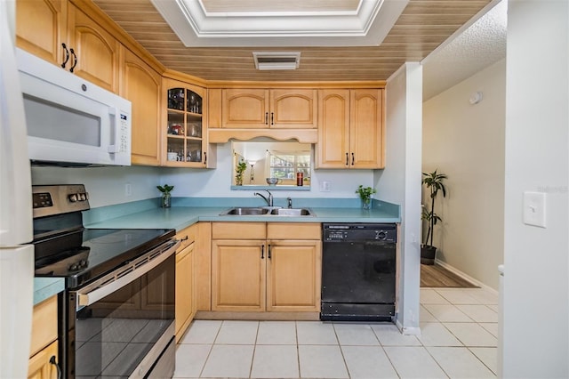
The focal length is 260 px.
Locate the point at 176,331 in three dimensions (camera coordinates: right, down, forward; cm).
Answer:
(-76, 99, 184)

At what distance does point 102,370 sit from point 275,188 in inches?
80.1

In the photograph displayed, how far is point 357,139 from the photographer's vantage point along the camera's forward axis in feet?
8.36

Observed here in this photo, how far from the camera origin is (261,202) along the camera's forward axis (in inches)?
112

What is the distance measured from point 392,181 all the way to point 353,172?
0.54m

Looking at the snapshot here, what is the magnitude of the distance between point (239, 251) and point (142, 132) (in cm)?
120

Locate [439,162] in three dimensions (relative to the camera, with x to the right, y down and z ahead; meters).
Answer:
(2.20, -0.38, 3.74)

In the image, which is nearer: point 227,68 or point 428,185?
point 227,68

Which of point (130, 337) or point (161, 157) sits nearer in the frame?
point (130, 337)

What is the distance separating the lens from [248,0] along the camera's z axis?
1566 mm

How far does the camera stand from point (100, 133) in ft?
4.24

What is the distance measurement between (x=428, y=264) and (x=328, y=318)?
7.07 feet

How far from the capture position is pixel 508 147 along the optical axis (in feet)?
3.42

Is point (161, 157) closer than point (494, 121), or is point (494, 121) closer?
point (161, 157)

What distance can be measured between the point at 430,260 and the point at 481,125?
1840mm

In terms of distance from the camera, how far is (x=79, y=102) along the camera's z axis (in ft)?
3.77

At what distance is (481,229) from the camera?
2.98 meters

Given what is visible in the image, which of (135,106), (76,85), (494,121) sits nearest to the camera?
(76,85)

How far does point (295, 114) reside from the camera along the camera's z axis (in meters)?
2.55

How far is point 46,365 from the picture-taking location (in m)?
0.83

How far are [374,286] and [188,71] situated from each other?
244 centimetres

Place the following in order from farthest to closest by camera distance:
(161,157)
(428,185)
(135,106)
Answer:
(428,185)
(161,157)
(135,106)

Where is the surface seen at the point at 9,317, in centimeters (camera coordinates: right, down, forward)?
(-58, 27, 56)
